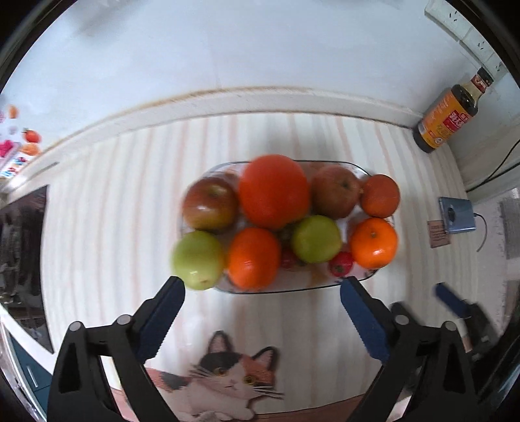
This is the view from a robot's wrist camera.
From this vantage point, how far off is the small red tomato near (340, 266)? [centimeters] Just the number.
21
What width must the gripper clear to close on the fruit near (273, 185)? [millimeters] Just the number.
71
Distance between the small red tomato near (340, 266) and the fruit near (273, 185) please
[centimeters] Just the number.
12
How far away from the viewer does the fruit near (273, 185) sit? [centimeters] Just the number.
18
